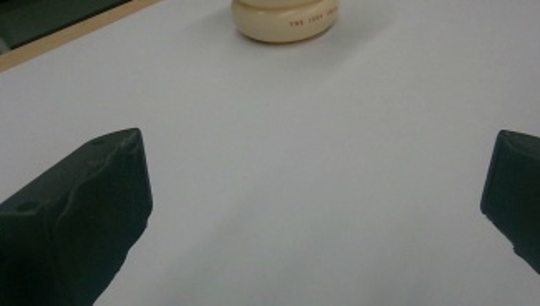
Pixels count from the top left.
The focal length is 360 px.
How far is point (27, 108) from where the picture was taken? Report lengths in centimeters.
30.8
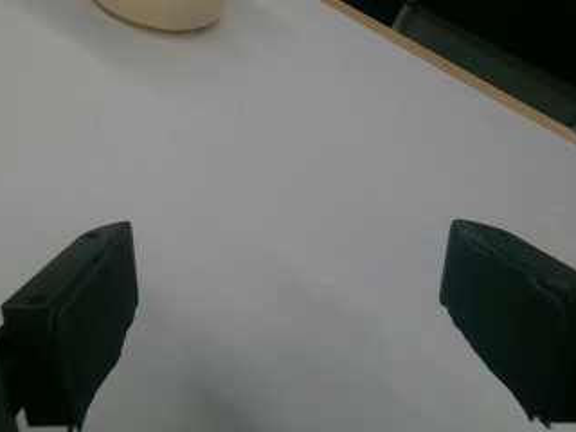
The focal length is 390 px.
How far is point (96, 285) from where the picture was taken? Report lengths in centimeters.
7.2
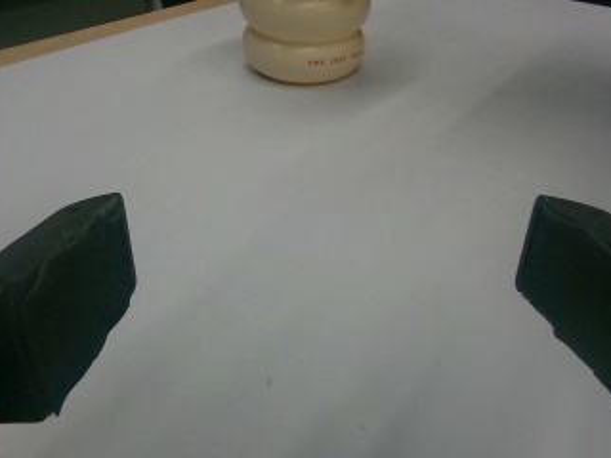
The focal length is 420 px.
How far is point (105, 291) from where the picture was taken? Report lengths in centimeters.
7.8
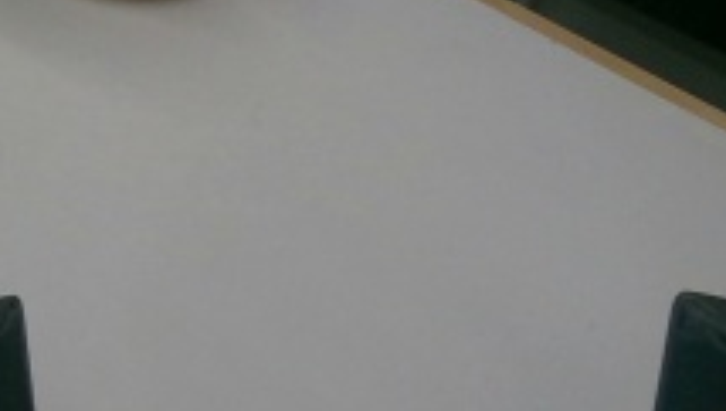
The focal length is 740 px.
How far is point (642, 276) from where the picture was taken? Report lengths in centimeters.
27.9
